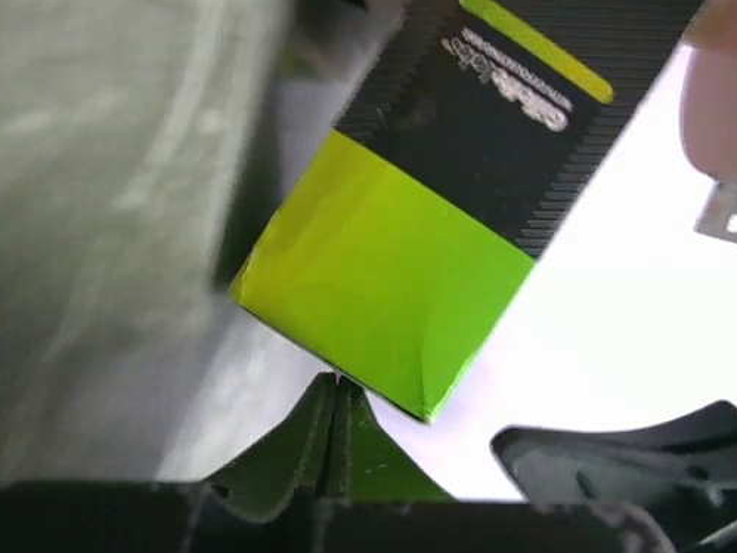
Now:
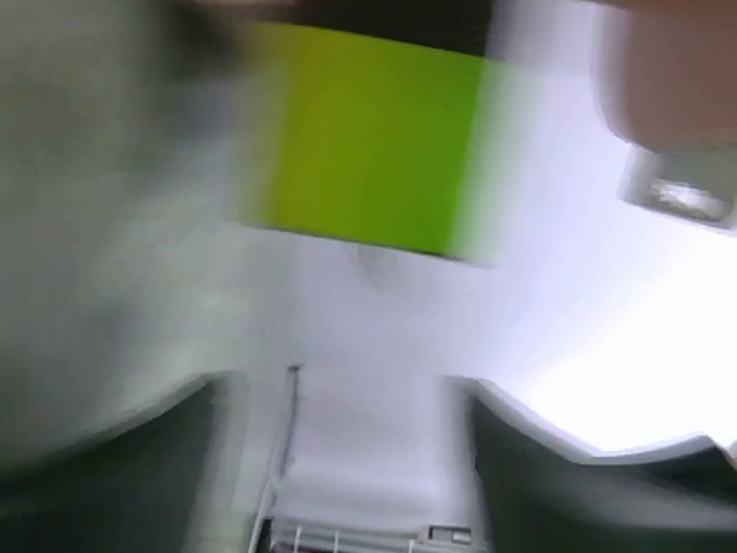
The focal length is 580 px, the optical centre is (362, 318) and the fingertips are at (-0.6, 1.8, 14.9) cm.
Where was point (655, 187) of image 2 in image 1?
[731, 224]
